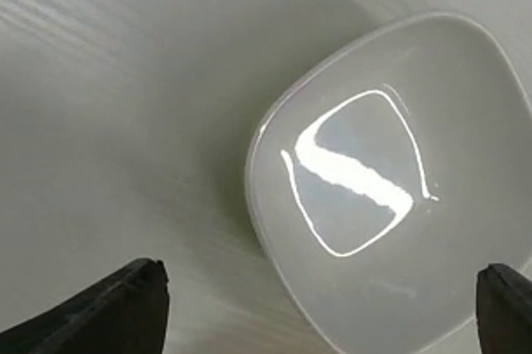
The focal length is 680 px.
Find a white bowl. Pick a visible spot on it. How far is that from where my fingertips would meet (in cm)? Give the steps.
Where the fingertips would meet: pixel (323, 277), depth ~ 14.9 cm
White bowl: pixel (398, 177), depth ~ 25.6 cm
Ahead = object depth - fingertip depth = 25.6 - 14.9 = 10.7 cm
Right of the fingertips ~ 2.4 cm
Down from the fingertips ~ -2.6 cm
Total distance = sqrt(ahead**2 + right**2 + down**2) = sqrt(10.7**2 + 2.4**2 + (-2.6)**2) = 11.3 cm
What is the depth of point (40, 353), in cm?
9.4
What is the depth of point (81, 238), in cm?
21.5
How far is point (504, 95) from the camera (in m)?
0.229
